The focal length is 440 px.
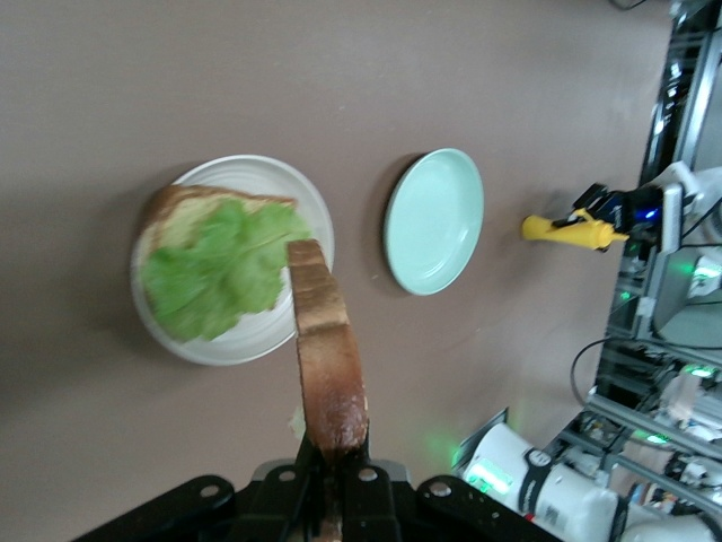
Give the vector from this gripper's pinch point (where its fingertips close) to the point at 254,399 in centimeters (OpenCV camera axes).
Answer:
(-11.4, 7.7, 32.8)

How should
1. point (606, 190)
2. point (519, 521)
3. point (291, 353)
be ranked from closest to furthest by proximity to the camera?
point (519, 521)
point (291, 353)
point (606, 190)

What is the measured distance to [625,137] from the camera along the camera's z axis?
108.9 cm

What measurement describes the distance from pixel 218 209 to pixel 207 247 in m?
0.034

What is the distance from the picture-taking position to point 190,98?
0.365m

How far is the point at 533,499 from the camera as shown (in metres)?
0.828

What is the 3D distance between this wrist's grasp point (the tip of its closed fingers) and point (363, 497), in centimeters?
6.0

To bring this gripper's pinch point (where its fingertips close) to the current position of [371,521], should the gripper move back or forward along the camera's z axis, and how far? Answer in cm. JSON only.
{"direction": "back", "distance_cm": 7.3}

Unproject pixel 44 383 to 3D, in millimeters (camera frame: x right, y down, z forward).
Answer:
(-254, 85, 344)

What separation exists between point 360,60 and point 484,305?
1.615 feet

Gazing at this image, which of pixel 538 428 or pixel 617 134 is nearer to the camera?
pixel 617 134

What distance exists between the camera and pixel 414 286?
61.1cm

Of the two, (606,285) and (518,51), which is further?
(606,285)

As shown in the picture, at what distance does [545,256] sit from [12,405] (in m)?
0.904

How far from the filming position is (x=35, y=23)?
0.289m

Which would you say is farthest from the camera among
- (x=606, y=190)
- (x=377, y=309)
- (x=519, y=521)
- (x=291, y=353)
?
(x=606, y=190)

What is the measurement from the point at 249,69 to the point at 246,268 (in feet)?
0.590

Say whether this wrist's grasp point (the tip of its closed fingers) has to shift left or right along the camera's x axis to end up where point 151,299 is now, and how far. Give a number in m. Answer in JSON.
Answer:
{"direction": "left", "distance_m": 0.161}

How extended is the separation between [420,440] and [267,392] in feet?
1.221

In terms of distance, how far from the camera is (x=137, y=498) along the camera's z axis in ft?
1.386

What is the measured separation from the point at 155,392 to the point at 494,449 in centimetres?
72.5

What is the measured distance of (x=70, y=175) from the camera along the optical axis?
0.322 meters

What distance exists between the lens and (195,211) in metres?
0.352

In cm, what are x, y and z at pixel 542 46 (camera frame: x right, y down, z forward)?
(29.3, -37.8, 71.7)

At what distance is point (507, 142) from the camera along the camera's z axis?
2.347ft

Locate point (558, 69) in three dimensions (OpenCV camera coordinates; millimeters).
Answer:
(346, -368, 774)

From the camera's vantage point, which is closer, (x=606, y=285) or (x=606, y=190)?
(x=606, y=190)
